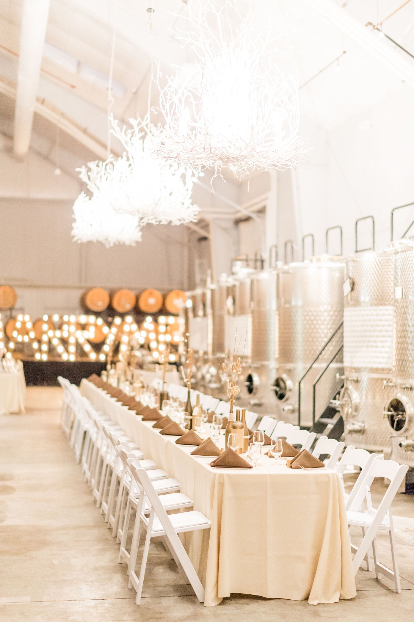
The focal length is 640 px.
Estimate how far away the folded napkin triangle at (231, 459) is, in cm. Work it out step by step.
Edge pixels: (209, 464), (251, 465)
True size ~ 24.4 cm
Apparent size = sqrt((251 - 209)**2 + (465 - 464)**2) = 42 px
Distance from the camera = focal length * true size / apparent size = 640 * 24.4 / 42 = 371.8 cm
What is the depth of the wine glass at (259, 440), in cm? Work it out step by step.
Edge pixels: (263, 432), (260, 449)
True size ~ 11.3 cm
Apparent size = sqrt((263 - 260)**2 + (449 - 432)**2) = 17 px
Distance from the camera = focal length * true size / apparent size = 640 * 11.3 / 17 = 425.4 cm
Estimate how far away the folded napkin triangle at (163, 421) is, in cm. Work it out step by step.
Edge pixels: (152, 428), (169, 417)
True size ~ 16.7 cm
Apparent size = sqrt((169 - 152)**2 + (428 - 417)**2) = 20 px
Distance from the camera = focal length * true size / apparent size = 640 * 16.7 / 20 = 534.4 cm
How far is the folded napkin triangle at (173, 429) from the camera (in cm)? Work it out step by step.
Edge pixels: (160, 430), (184, 431)
True size ~ 19.3 cm
Apparent size = sqrt((184 - 160)**2 + (431 - 430)**2) = 24 px
Distance from the camera = focal length * true size / apparent size = 640 * 19.3 / 24 = 514.7 cm
